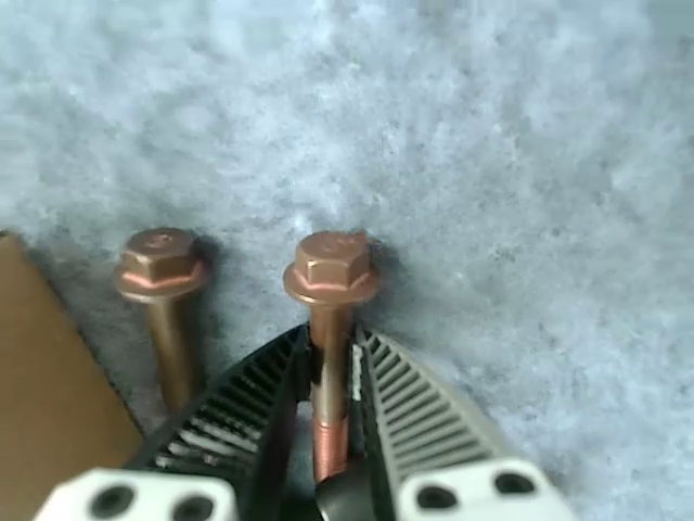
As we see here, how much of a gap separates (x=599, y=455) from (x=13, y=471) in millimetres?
147

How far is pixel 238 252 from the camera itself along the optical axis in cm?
12.2

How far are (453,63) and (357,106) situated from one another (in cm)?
2.1

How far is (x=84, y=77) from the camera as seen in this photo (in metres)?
0.108

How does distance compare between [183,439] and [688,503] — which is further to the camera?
[688,503]

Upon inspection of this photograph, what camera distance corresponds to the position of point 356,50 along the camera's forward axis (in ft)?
0.330

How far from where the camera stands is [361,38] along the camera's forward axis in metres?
0.099

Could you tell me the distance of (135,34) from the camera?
4.07 inches

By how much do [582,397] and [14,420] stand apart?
5.49 inches

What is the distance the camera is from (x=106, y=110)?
0.361ft

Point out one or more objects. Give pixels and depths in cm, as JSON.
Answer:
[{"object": "box wall", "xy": [45, 370], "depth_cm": 12.5}, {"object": "copper-coloured bolt", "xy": [329, 284], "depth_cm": 10.7}]

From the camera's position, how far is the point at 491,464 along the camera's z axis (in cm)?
7.8

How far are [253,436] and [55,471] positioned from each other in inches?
2.59

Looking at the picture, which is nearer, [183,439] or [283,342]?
[183,439]

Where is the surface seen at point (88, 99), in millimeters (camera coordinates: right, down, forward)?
(-57, -36, 109)

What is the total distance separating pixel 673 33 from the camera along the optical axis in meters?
0.095

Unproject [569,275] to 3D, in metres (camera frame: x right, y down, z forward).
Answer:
(0.052, 0.004, 0.115)

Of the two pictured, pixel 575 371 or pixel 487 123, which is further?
pixel 575 371
